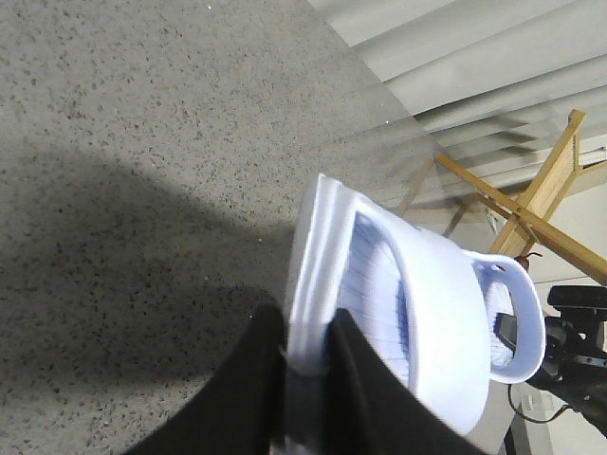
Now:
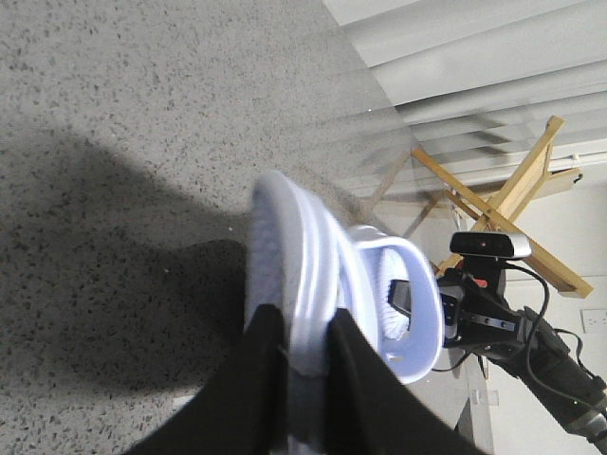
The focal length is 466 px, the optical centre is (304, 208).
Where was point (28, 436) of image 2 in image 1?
[102, 417]
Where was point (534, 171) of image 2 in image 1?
[562, 166]
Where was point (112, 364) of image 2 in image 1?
[166, 358]
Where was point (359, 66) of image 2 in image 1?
[373, 82]
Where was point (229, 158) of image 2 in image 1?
[254, 177]
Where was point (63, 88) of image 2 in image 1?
[110, 129]
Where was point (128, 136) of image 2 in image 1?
[165, 165]
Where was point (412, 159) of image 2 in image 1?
[436, 166]
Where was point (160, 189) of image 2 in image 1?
[196, 207]
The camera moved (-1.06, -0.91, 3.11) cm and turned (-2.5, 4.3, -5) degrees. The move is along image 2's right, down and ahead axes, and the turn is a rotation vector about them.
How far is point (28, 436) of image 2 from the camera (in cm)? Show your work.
Match in image 1: (102, 417)
Lens distortion: small
Corrected for the turn = (102, 417) rotated by (2.5, -4.3, 5) degrees = (46, 380)
Disparity in y = 380 − 436 = -56 px
Pixels from centre = 380 − 208 = 172 px
Depth = (focal length × move down − pixels from centre × move ahead) / disparity = (466 × (-0.91) − 172 × 3.11) / (-56) = (-424.06 − 534.92) / (-56) = -958.98 / (-56) = 17.1 cm
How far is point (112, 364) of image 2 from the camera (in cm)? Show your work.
Match in image 1: (166, 358)
Lens distortion: small
Corrected for the turn = (166, 358) rotated by (2.5, -4.3, 5) degrees = (117, 325)
Disparity in y = 325 − 364 = -39 px
Pixels from centre = 325 − 208 = 117 px
Depth = (focal length × move down − pixels from centre × move ahead) / disparity = (466 × (-0.91) − 117 × 3.11) / (-39) = (-424.06 − 363.87) / (-39) = -787.93 / (-39) = 20.2 cm
